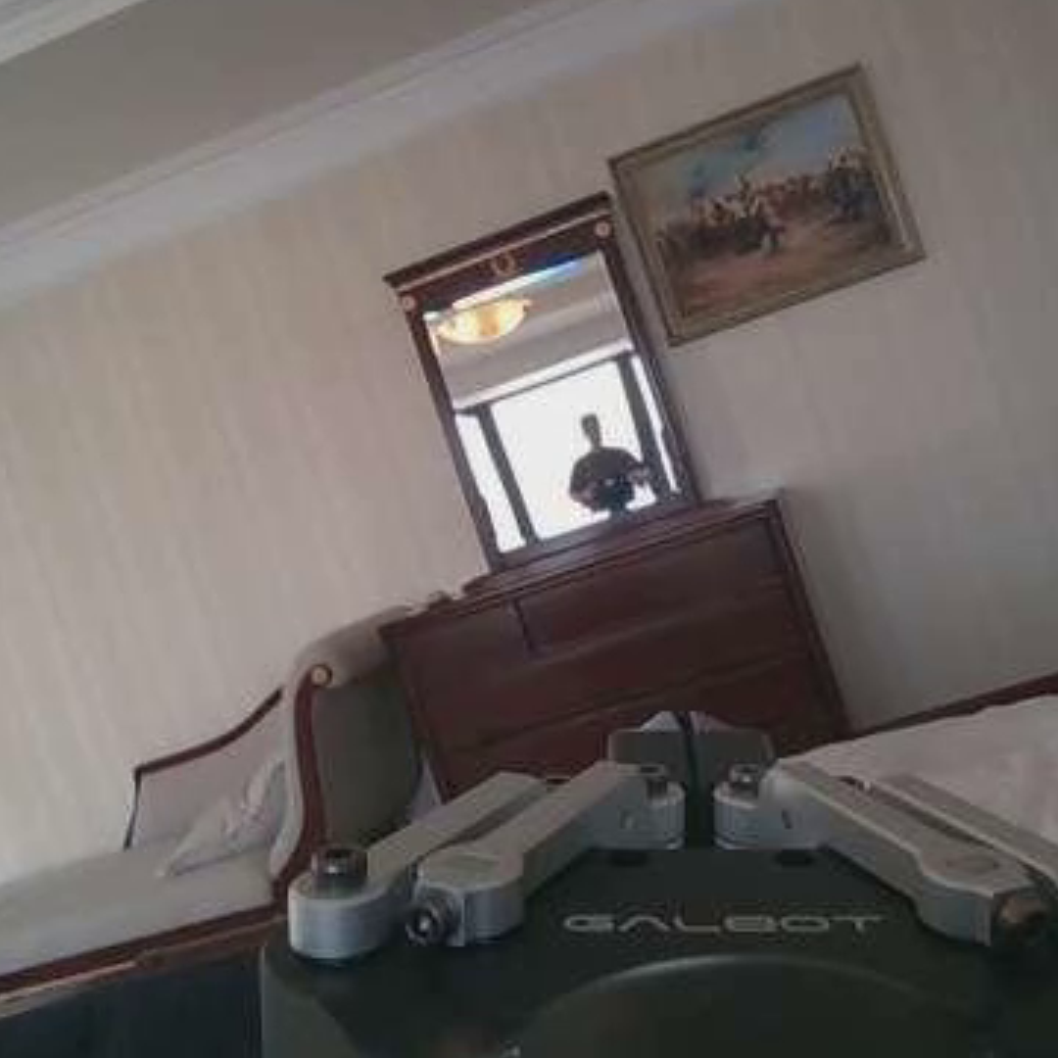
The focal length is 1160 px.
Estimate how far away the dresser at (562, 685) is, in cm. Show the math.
Physical size ~ 113.1 cm
Edge pixels: (420, 731), (809, 608)
Apparent size = sqrt((809 - 420)**2 + (731 - 608)**2) = 408 px
Distance from the camera = focal length * physical size / apparent size = 1160 * 113.1 / 408 = 321.6 cm
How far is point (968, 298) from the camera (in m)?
3.38
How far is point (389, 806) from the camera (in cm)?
337.5
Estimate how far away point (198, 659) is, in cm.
382.8
